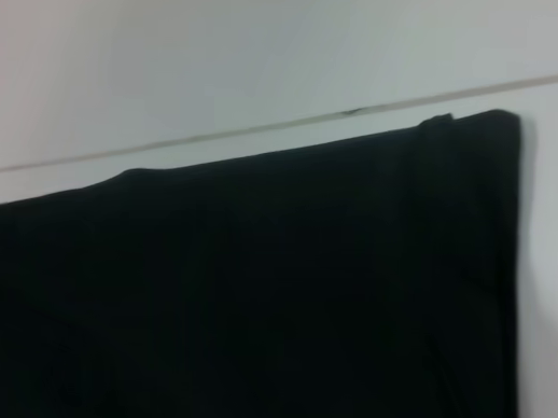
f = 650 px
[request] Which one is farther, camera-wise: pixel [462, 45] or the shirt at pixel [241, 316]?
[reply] Pixel [462, 45]
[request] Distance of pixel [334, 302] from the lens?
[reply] 29.2 cm
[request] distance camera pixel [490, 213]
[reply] 28.6 cm
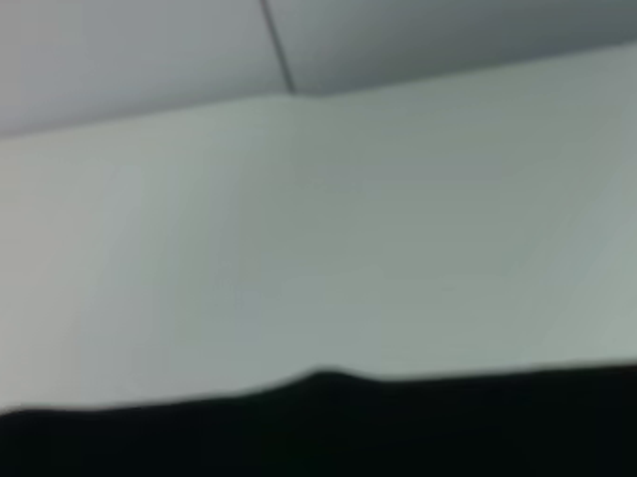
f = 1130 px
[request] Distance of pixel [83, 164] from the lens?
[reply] 90.1 cm
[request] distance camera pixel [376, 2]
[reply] 84.8 cm
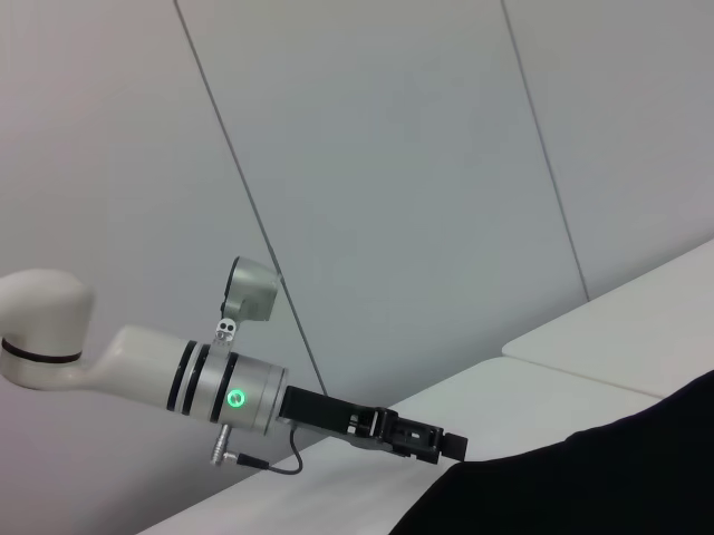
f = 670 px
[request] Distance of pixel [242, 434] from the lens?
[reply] 81.9 cm
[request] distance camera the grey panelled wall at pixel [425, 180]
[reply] 86.7 cm
